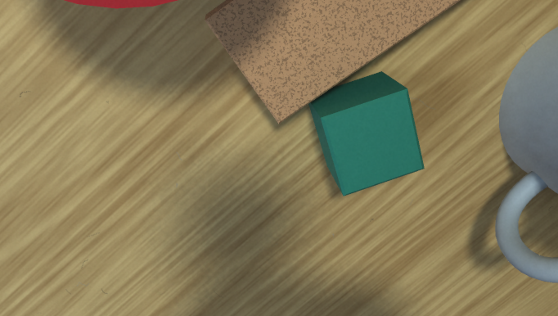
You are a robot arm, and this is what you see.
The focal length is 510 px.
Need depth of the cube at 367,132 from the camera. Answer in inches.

7.8 in

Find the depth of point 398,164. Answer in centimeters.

20.5 cm

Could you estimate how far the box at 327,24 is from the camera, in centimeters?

19.4 cm

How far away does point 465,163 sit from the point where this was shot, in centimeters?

24.9 cm

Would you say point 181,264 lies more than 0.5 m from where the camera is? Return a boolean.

False

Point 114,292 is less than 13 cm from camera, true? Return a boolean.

False

